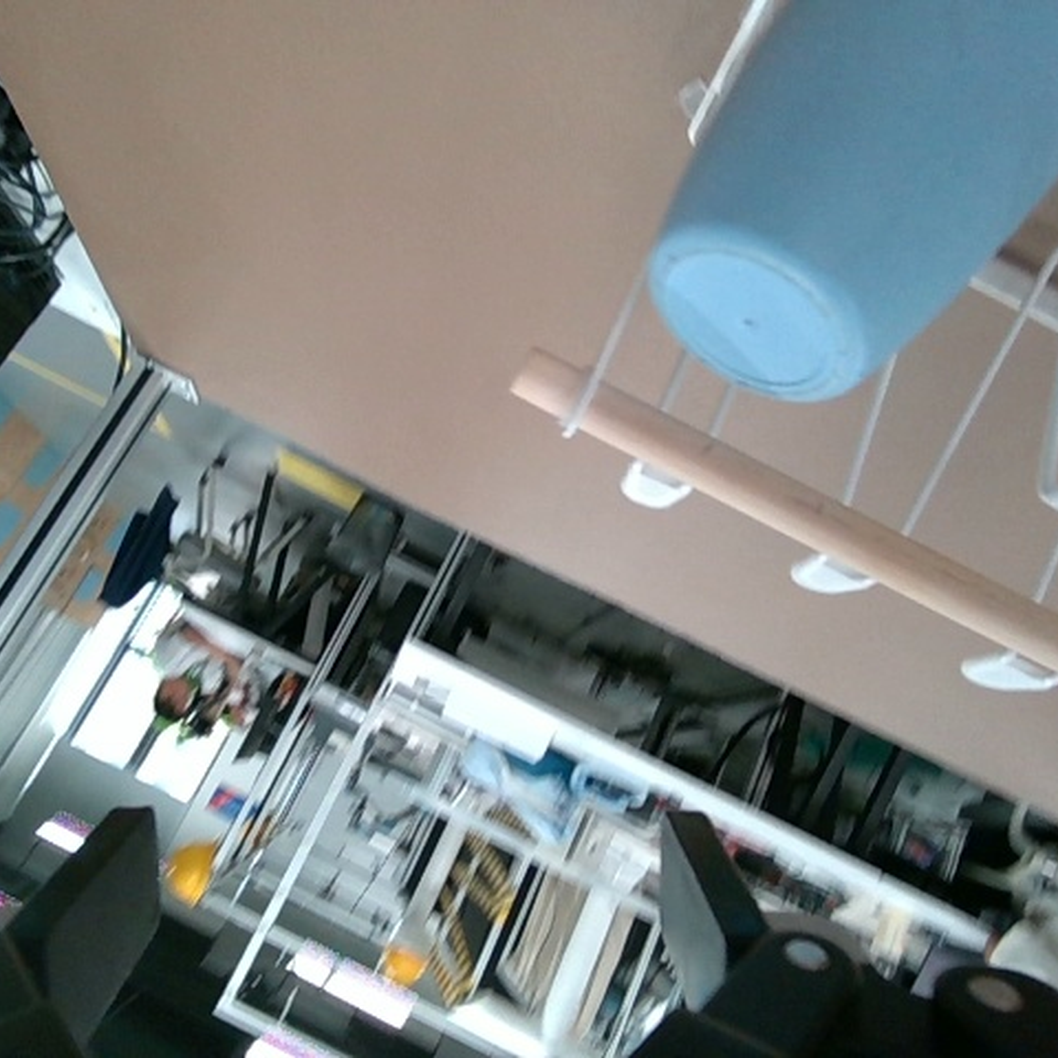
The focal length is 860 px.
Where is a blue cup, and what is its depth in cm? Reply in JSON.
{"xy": [887, 190], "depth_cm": 15.5}
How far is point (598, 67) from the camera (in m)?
0.337
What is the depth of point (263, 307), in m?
0.665
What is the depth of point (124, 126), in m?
0.524
